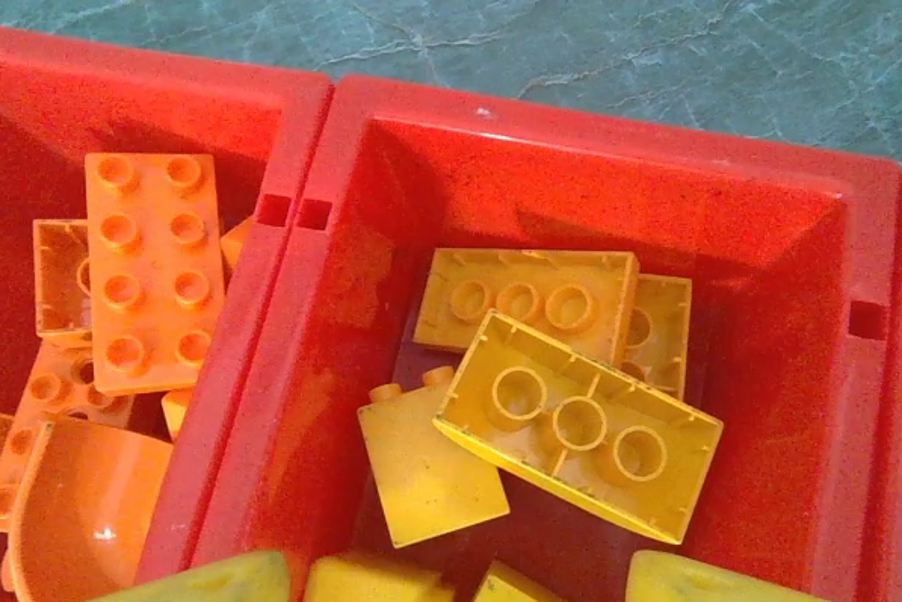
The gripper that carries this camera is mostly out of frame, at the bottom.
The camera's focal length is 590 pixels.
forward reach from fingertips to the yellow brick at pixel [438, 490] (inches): 2.1
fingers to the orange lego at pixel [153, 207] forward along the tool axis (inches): 3.4
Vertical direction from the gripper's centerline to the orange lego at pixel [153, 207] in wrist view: up
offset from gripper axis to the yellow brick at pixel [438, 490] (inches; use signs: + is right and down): [-0.2, 1.0]
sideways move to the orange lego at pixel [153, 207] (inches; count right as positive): -3.1
